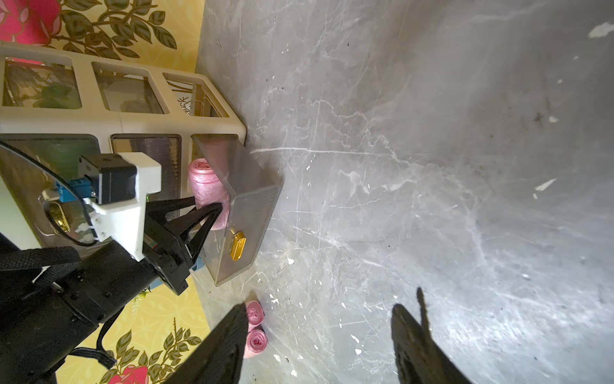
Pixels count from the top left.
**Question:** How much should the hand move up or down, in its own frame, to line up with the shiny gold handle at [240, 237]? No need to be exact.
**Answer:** It's 9cm down in the gripper's frame.

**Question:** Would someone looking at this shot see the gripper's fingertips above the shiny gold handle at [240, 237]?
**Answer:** No.

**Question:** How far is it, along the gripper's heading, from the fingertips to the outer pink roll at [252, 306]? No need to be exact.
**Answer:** 20cm ahead.

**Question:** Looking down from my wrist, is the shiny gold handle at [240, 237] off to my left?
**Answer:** Yes

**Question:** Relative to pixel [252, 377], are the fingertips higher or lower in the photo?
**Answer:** In the photo, the fingertips appear higher than pixel [252, 377].

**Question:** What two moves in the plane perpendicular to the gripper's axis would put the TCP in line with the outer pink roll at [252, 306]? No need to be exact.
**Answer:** Move 11cm left and 26cm down.

